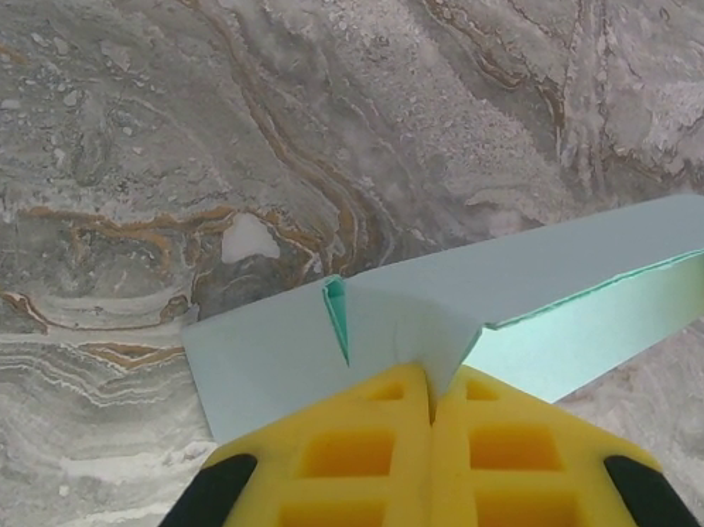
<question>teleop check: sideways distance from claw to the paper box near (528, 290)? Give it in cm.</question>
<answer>Right 1.8 centimetres.</answer>
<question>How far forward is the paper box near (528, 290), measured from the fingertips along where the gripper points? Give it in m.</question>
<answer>0.013 metres.</answer>
